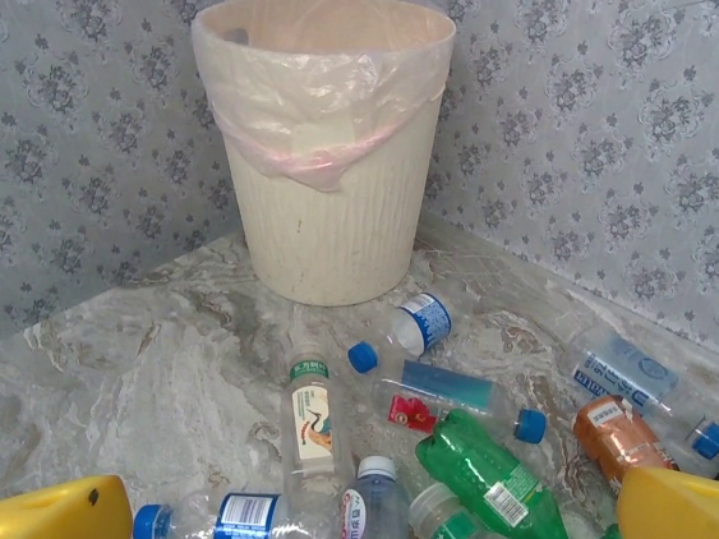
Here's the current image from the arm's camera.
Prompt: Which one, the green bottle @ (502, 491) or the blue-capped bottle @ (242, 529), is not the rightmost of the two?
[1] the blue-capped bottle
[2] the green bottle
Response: [1]

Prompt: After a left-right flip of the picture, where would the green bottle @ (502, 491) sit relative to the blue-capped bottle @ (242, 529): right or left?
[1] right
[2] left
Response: [2]

